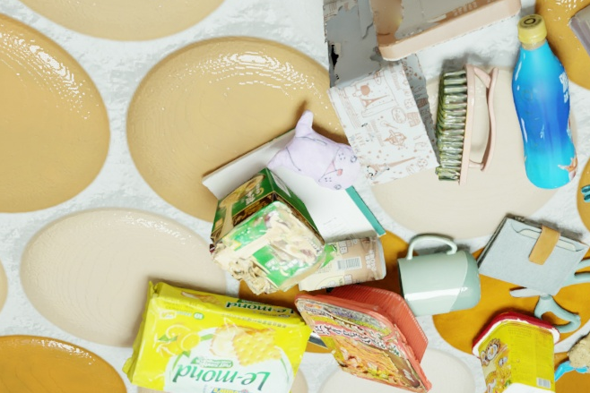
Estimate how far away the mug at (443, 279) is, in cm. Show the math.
Endpoints: (435, 233), (435, 315)
Physical span ≈ 11.3 cm
Span in pixels = 315 − 233 = 82 px
Focal length ≈ 820 px
Distance = focal length × physical span / span in pixels = 820 × 11.3 / 82 = 113.0 cm
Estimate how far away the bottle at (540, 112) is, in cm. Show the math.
Endpoints: (530, 14), (553, 189)
Physical span ≈ 20.6 cm
Span in pixels = √((553 − 530)² + (189 − 14)²) = 177 px
Distance = focal length × physical span / span in pixels = 820 × 20.6 / 177 = 95.4 cm
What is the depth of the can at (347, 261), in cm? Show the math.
Endpoints: (298, 284), (386, 269)
Physical span ≈ 11.8 cm
Span in pixels = √((386 − 298)² + (284 − 269)²) = 89 px
Distance = focal length × physical span / span in pixels = 820 × 11.8 / 89 = 108.7 cm
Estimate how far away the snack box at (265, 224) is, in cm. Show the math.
Endpoints: (230, 192), (296, 284)
Physical span ≈ 13.7 cm
Span in pixels = √((296 − 230)² + (284 − 192)²) = 113 px
Distance = focal length × physical span / span in pixels = 820 × 13.7 / 113 = 99.4 cm
